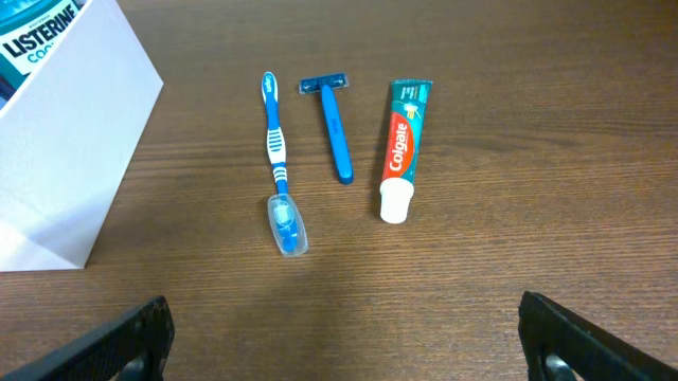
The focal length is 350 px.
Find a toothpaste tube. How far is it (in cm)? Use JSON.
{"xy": [410, 89], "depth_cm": 28.3}
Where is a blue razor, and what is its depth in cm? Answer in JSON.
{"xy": [335, 80], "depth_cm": 30.3}
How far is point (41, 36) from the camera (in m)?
0.218
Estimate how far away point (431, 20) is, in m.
0.362
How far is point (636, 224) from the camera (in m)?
0.213
